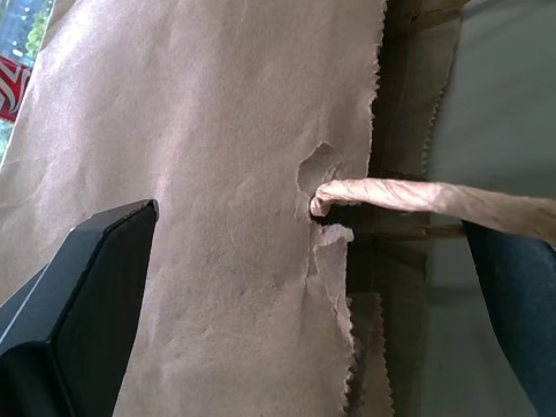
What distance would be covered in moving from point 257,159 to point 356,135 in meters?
0.026

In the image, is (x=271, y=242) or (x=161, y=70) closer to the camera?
(x=271, y=242)

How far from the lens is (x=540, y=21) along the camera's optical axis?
134mm

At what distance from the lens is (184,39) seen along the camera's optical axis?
0.462 ft

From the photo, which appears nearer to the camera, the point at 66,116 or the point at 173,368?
the point at 173,368

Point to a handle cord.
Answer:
(424, 204)

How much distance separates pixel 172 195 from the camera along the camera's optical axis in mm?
127

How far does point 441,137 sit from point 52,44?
15.0 cm

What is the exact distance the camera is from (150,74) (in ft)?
0.474

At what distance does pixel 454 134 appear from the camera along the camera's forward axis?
5.46 inches

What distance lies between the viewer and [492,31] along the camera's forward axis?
0.142 m

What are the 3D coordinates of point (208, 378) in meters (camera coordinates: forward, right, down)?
(0.108, -0.016, 0.040)

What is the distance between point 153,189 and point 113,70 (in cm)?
5.1

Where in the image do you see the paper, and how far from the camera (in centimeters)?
(195, 145), 12.8 centimeters

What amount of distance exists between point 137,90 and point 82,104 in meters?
0.025

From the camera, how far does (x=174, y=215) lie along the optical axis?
124 mm

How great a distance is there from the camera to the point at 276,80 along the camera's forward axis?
0.122 m

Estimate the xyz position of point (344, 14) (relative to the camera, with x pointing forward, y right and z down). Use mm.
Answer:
(122, 18, -53)
